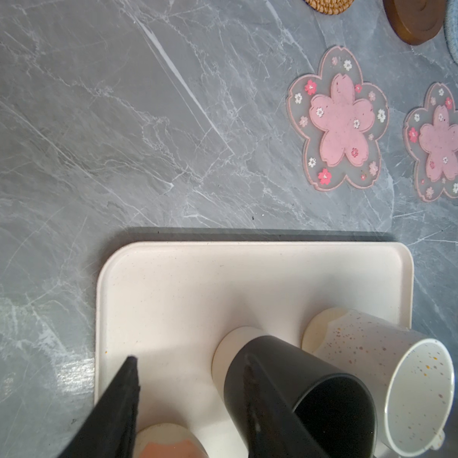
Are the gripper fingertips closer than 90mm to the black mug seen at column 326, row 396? nope
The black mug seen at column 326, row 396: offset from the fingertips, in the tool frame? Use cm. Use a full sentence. Measured from the fingertips in gripper coordinates, the black mug seen at column 326, row 396 lies 11.0cm right, 12.0cm down and 6.4cm forward.
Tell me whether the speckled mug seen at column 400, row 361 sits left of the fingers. nope
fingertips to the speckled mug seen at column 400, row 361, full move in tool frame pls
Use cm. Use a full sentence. In the gripper's frame, the offset from the fingertips to the speckled mug seen at column 400, row 361 is 16.0cm right, 8.6cm down and 6.7cm forward.
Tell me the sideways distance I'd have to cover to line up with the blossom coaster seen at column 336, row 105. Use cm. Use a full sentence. Laterally, the blossom coaster seen at column 336, row 105 lies away from the gripper tips by 17.0cm right.
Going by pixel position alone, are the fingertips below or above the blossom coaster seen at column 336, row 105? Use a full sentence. In the camera image, the fingertips are below the blossom coaster seen at column 336, row 105.
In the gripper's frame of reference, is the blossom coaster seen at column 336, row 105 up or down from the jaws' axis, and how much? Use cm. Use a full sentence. For the arm to point straight at the blossom coaster seen at column 336, row 105, its up/down shift in the end effector's frame is 7.0cm up.
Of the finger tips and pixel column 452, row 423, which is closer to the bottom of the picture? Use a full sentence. Pixel column 452, row 423 is closer to the bottom edge than the finger tips.
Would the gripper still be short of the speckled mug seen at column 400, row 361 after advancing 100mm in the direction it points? nope
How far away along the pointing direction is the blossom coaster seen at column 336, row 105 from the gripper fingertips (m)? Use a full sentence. The remaining forward travel before the fingers are even with the blossom coaster seen at column 336, row 105 is 0.255m.
